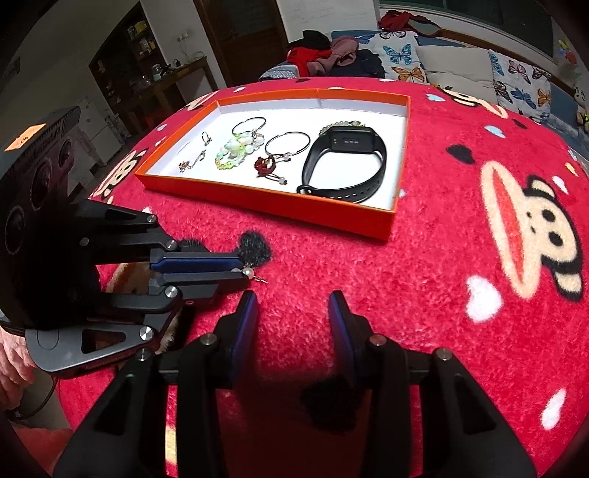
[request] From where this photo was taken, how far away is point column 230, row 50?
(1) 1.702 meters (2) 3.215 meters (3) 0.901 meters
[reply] (1) 1.702 meters
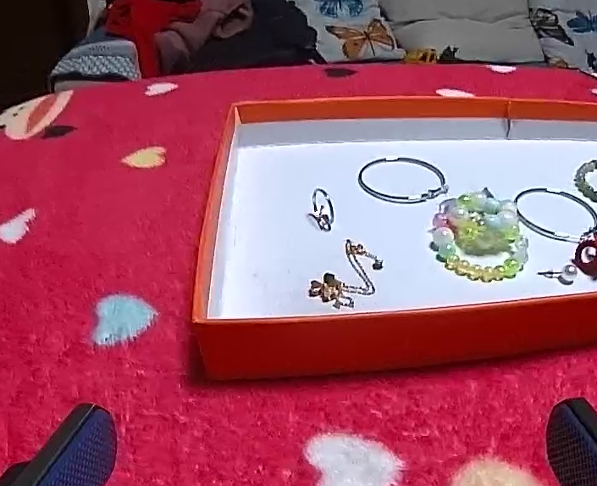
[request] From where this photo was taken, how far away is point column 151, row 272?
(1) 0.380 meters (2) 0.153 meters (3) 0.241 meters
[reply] (3) 0.241 meters
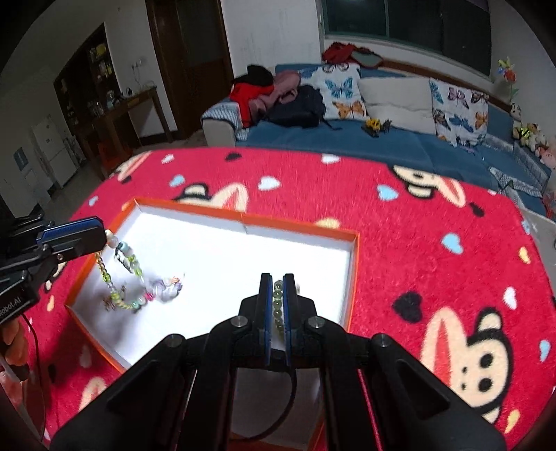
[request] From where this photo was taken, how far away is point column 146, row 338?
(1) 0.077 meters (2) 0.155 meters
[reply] (2) 0.155 meters
